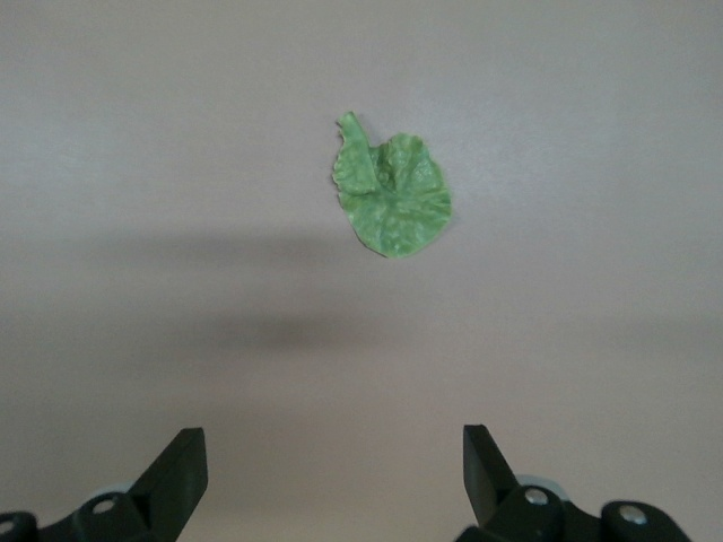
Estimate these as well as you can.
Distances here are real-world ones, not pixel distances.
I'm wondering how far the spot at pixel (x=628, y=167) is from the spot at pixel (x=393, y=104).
23.4 centimetres
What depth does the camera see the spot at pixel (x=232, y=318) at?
45.4 centimetres
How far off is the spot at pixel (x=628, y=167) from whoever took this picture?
41.7 centimetres
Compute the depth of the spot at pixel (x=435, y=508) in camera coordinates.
48.4 centimetres
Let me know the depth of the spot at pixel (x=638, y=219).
42.5 centimetres
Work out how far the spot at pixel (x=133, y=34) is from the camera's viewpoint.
41.0 centimetres
